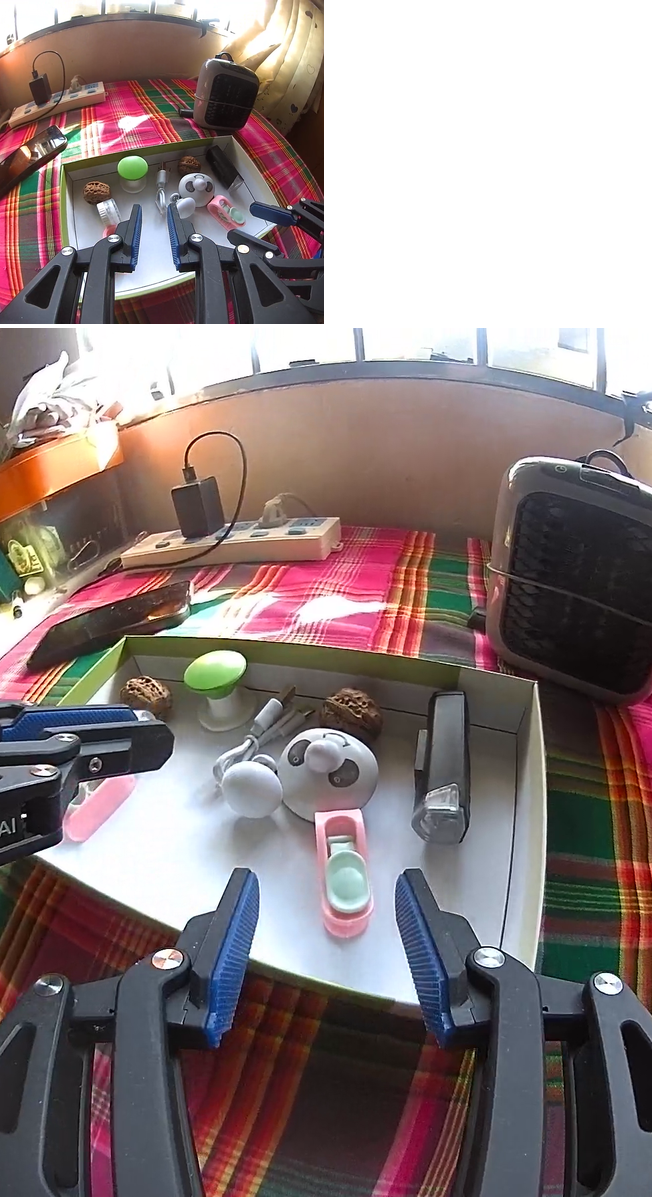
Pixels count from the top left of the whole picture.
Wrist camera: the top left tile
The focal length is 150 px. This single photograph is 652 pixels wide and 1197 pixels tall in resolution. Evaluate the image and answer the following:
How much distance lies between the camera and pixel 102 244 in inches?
2.71

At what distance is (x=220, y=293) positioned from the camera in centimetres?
3.9

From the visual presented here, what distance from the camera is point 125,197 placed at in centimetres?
17.3

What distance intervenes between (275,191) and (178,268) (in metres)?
0.235

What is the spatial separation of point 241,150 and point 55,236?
0.888 feet

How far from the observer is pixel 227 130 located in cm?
28.0

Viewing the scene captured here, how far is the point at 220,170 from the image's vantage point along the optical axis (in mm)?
191

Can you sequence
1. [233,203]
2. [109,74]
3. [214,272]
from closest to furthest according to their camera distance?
[214,272]
[233,203]
[109,74]

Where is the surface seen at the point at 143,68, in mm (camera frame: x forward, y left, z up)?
(415, 53, 295)

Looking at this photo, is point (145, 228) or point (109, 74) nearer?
point (145, 228)

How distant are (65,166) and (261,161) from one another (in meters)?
0.318

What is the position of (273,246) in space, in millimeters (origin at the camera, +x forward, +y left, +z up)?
(84, -89, -64)

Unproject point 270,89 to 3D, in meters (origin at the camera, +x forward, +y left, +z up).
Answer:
(0.515, -0.501, 0.337)

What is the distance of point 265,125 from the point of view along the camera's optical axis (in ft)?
1.157

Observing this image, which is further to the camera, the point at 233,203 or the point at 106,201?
the point at 233,203

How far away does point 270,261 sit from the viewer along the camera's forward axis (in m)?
0.052

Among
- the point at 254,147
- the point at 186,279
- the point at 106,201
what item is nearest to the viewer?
the point at 186,279

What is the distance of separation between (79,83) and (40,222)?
345 millimetres

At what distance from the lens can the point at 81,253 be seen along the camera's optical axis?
0.064m

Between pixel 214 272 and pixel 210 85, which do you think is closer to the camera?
pixel 214 272

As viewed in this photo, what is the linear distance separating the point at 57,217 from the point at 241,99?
32.6 centimetres

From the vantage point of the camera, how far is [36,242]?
11.7 cm

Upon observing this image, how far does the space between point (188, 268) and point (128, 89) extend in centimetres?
39.8
